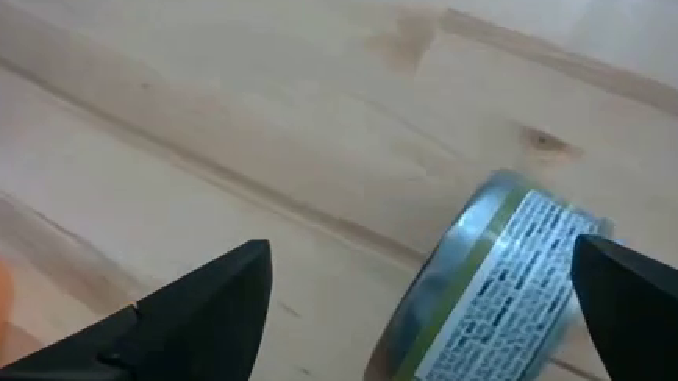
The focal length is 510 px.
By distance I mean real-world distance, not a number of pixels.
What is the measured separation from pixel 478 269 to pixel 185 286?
0.070 metres

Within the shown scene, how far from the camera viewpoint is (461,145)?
219 millimetres

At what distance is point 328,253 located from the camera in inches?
8.46

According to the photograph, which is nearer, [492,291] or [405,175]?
[492,291]

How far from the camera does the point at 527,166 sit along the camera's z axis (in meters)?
0.211

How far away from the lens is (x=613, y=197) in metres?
0.200

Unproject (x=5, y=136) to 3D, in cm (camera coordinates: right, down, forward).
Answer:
(-16.3, -2.7, 26.5)

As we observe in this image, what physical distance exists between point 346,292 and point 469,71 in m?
0.114

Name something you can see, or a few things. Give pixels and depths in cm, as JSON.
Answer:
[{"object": "can", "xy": [491, 311], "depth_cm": 11.9}]

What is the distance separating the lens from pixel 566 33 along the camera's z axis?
8.93 inches

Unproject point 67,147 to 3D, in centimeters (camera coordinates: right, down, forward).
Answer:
(-12.9, -2.1, 25.6)

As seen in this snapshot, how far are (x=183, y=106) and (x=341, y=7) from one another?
91 millimetres

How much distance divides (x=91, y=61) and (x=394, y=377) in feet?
0.753

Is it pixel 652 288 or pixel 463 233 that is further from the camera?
pixel 463 233

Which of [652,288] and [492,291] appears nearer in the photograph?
[652,288]

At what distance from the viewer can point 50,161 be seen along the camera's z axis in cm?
25.5

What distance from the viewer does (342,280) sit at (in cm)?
21.0

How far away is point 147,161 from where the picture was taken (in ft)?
0.805
